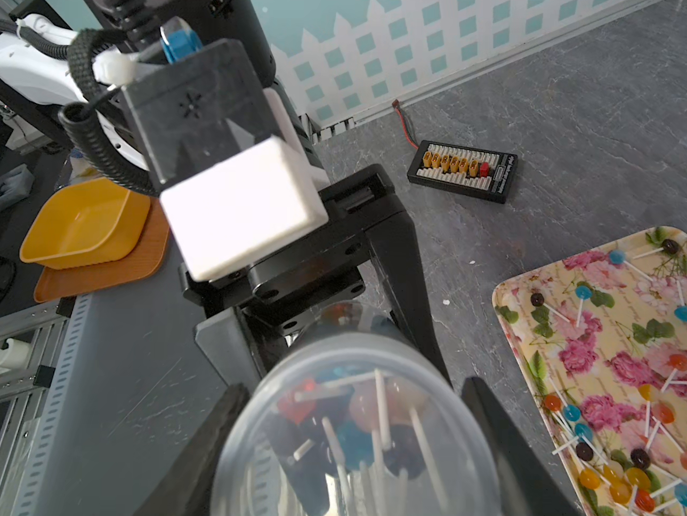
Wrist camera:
Judged by distance to the camera, the lid versus the flowered tray at 591,362 is closer.
With the black connector board at 463,171 as the reference, the flowered tray at 591,362 lies to the right in the picture.
If the flowered tray at 591,362 were picked up and set down at the lid, it would have traveled across the image to the left.
The answer for where the lid is vertically in the image relative to the black connector board at 463,171 is down.
Compared with the lid, the black connector board at 463,171 is, in distance from the camera, farther.
